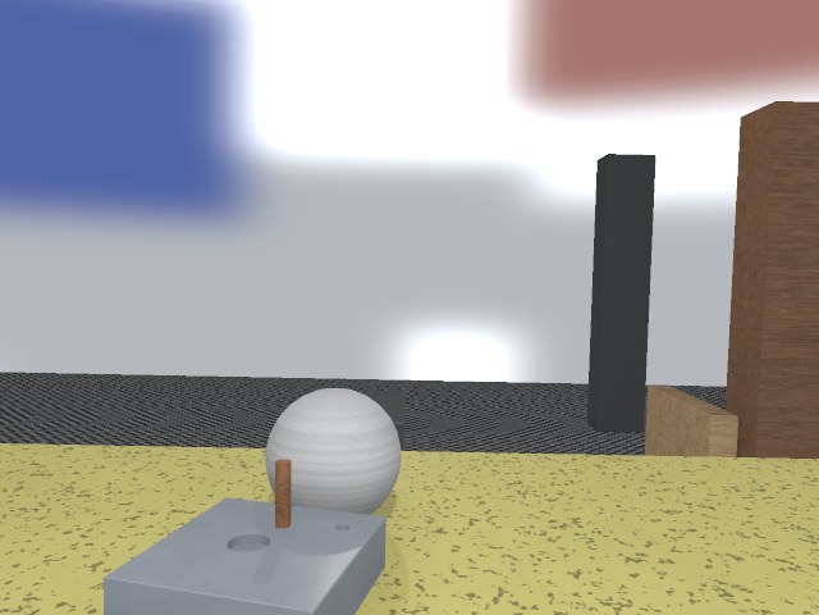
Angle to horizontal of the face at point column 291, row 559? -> 0 degrees
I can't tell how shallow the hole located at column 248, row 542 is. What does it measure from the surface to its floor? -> 0.004 meters
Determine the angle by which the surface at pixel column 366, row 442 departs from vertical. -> 26 degrees
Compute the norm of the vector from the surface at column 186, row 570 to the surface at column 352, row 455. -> 0.088 meters
